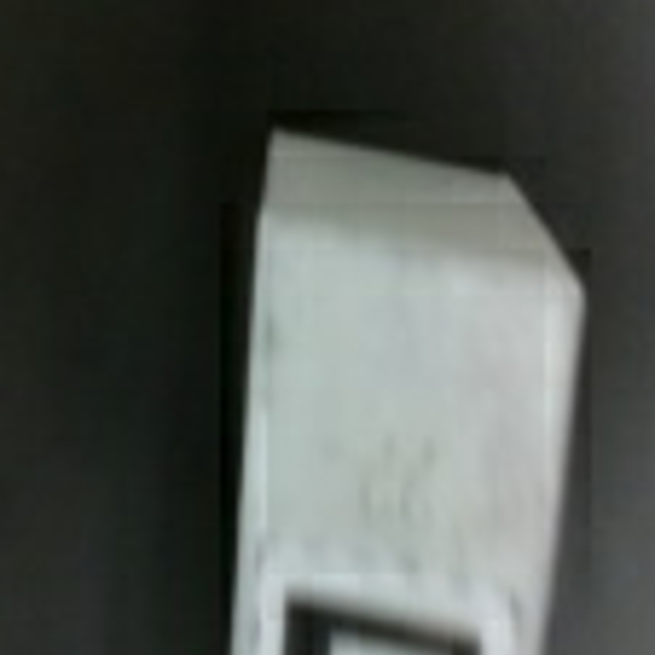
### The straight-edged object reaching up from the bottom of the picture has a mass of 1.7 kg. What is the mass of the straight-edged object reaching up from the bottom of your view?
Its mass is 1.7 kg.

### From this vantage point, how far off is the point at x=402, y=553? Report lengths in inches. Tell me briefly.
Roughly 3.5 inches from the viewpoint.

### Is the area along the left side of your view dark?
Yes, the area along the left side is dark.

### What's the camera depth reading for the spot at x=60, y=153? Report lengths in inches. Tell me briefly.
Around 4.5 inches.

### I'd like to know the distance between the spot at x=60, y=153 and the point at x=402, y=553. Report lengths in inches. Tell me briefly.
They're about 2.1 inches apart.

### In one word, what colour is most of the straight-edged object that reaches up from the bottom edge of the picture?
White

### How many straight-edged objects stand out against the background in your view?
There is one straight-edged object standing out against the background.

### Estimate how far from the lens the spot at x=246, y=327 is. Report lengths in inches. Tell me briefly.
About 4.6 inches.

